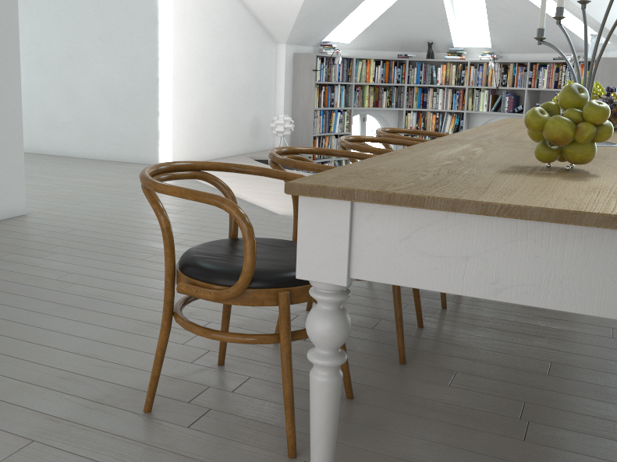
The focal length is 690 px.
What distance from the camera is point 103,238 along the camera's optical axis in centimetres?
420

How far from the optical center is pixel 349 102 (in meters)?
10.6

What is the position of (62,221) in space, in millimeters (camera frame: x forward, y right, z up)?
(4630, -1668, 63)

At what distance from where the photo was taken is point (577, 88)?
173cm

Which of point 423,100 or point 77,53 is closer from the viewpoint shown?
point 77,53

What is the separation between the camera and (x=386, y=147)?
3.91m

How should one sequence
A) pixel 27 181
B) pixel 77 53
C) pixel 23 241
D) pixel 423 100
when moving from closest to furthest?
pixel 23 241 → pixel 27 181 → pixel 77 53 → pixel 423 100

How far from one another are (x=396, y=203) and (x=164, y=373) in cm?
135

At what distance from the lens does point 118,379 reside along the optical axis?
7.55 feet

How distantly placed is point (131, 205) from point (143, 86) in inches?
106

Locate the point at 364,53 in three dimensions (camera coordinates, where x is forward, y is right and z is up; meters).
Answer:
(10.90, 0.89, 2.82)

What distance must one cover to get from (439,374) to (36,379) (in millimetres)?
1371

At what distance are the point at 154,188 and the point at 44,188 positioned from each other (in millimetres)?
4416

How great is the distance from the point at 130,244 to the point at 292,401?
8.11ft

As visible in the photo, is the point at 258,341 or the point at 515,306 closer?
the point at 258,341

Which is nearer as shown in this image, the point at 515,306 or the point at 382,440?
the point at 382,440

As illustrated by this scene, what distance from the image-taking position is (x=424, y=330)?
2.88 metres

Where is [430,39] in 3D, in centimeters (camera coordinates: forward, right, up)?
(1075, 190, 299)

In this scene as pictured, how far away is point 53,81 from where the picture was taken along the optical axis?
26.4 feet

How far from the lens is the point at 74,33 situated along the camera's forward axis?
779cm

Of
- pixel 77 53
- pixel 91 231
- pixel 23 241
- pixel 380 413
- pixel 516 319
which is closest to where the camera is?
pixel 380 413

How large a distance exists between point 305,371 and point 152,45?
19.1 ft

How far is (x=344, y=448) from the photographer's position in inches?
76.5
